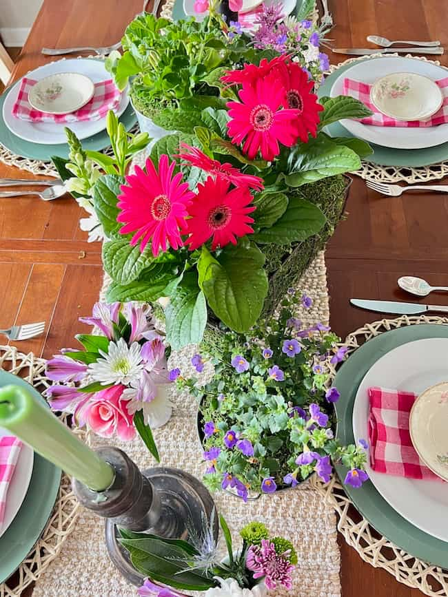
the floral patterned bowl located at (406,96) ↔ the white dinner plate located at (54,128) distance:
0.73 meters
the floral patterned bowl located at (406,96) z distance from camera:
1.58 meters
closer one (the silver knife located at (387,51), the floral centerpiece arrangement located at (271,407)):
the floral centerpiece arrangement
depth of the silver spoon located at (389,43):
1.72 meters
